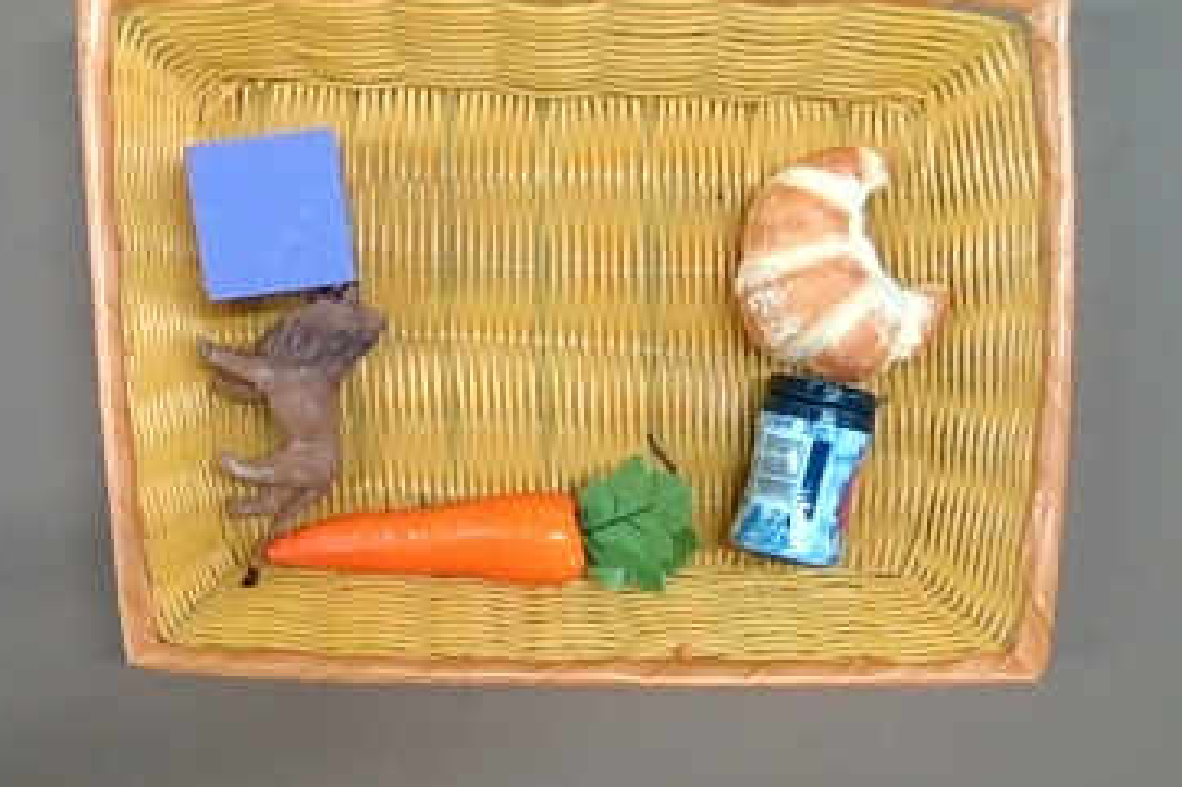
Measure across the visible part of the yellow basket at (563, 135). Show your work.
True span ≈ 39.5 cm
Opposite edges: (99, 326), (1069, 326)
Span in pixels = 1069 - 99 = 970 px
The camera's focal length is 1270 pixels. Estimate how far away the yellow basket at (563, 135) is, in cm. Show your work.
Depth = focal length · true span / span in pixels = 1270 · 39.5 / 970 = 51.7 cm
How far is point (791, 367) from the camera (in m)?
0.566
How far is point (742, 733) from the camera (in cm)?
59.6
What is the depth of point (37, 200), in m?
0.562
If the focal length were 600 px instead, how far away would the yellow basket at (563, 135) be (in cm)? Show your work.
Depth = focal length · true span / span in pixels = 600 · 39.5 / 970 = 24.4 cm
